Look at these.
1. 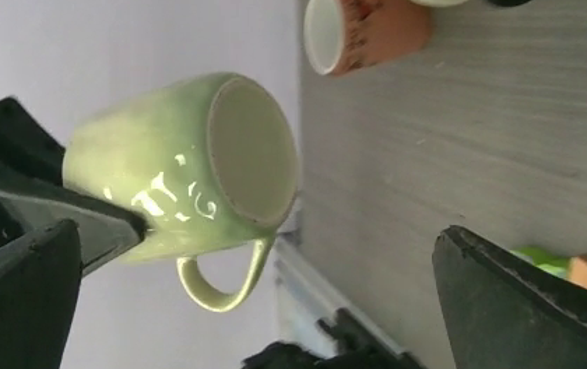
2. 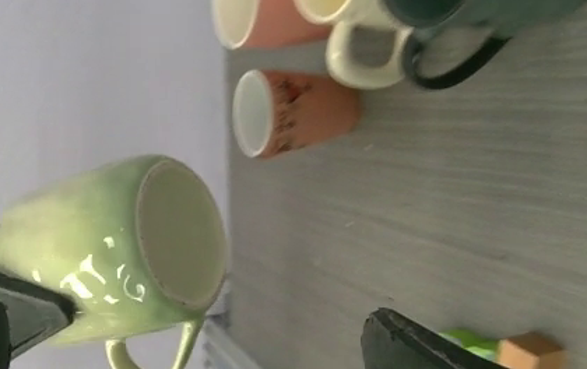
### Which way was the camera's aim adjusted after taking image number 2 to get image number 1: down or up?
down

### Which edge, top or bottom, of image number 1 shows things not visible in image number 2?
bottom

